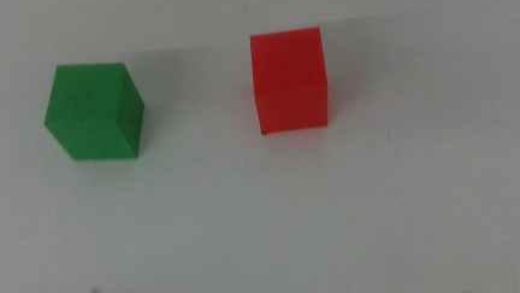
1. Before the grasp: does the green cube at column 94, row 117 fit within a 0.06 m grip aperture?
Nope
